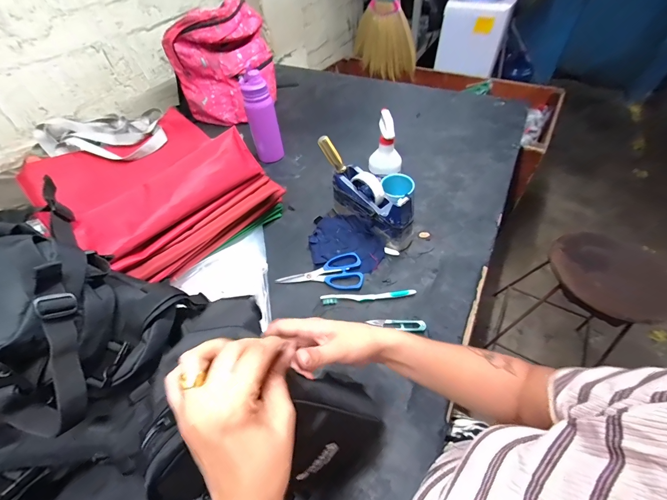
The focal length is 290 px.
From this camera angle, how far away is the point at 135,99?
1.047 m

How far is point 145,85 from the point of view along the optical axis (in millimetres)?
1062

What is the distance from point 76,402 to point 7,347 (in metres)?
0.083

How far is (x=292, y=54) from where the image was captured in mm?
1525

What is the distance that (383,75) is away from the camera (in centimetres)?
179.0

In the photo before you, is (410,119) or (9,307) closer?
(9,307)

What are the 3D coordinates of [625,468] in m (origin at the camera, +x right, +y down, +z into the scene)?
(0.179, 0.134, 0.180)

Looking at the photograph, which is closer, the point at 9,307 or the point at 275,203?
the point at 9,307

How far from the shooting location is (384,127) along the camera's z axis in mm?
653

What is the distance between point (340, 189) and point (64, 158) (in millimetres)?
619

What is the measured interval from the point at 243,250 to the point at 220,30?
67.5 cm

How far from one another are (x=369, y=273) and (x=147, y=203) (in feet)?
1.461

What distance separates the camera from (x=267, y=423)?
0.198m

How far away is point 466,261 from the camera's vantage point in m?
0.613

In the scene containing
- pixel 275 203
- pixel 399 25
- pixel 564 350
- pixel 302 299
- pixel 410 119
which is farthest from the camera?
pixel 399 25

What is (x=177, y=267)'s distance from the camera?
1.902 feet

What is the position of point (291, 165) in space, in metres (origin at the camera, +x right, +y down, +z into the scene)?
(-0.124, -0.249, 0.865)

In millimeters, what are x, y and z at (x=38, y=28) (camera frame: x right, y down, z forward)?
(-794, -596, 792)

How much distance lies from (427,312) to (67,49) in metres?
1.220

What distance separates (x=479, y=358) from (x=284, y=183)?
63.9cm

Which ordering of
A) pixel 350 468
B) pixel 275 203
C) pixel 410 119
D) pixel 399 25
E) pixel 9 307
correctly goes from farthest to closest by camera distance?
pixel 399 25 → pixel 410 119 → pixel 275 203 → pixel 350 468 → pixel 9 307

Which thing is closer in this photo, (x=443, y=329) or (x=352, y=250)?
(x=443, y=329)

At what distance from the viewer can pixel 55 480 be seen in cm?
39.2
